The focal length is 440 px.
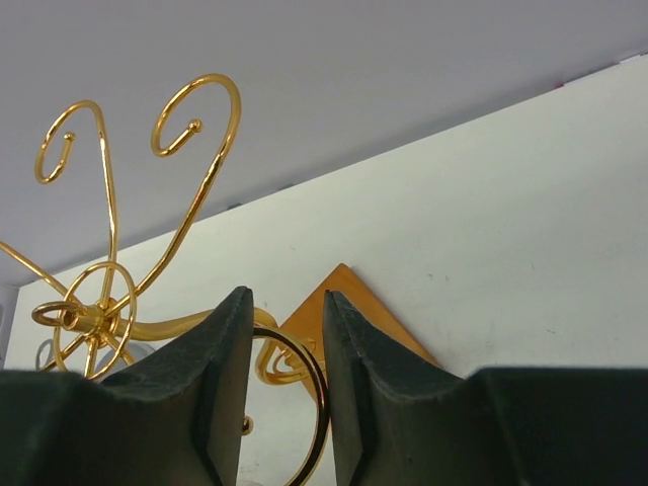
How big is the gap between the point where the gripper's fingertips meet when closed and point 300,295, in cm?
38.8

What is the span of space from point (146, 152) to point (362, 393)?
52.5 centimetres

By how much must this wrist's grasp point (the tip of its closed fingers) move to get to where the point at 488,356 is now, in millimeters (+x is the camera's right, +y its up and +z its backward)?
(163, -86, -263)

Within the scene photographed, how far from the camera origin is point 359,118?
1.668 feet

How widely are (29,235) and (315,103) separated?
528 millimetres

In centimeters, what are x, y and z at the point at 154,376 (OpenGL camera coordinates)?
(-2.9, -2.3, -7.3)

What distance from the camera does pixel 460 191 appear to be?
1.576ft

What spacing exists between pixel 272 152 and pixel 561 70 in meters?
0.325

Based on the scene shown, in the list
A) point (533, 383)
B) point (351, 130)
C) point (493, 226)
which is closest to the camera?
point (533, 383)

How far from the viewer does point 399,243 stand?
0.494 meters

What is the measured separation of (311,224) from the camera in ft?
1.842

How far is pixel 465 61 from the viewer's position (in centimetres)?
44.1

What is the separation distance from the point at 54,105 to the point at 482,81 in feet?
1.462

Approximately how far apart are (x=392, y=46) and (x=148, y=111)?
259 mm

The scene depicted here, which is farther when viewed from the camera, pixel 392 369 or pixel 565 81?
pixel 565 81

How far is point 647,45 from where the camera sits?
1.444 feet

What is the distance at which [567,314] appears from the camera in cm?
39.4

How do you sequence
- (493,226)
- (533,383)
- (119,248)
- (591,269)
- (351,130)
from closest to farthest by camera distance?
(533,383) < (591,269) < (493,226) < (351,130) < (119,248)

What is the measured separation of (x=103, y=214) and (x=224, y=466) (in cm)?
65.2

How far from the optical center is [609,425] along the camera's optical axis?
3.2 centimetres

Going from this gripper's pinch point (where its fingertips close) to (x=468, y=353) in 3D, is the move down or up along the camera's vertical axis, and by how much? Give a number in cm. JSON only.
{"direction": "down", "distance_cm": 8.6}

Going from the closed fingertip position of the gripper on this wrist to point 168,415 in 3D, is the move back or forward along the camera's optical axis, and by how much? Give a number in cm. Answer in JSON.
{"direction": "back", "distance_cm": 10.3}

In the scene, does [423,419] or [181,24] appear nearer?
[423,419]

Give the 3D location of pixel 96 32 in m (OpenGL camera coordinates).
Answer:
(-0.195, 0.181, -0.362)

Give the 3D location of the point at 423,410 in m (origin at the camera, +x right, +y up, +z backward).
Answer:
(0.010, -0.016, -0.043)

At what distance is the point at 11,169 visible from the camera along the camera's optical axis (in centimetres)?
52.2

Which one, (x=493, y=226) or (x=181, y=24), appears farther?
(x=493, y=226)
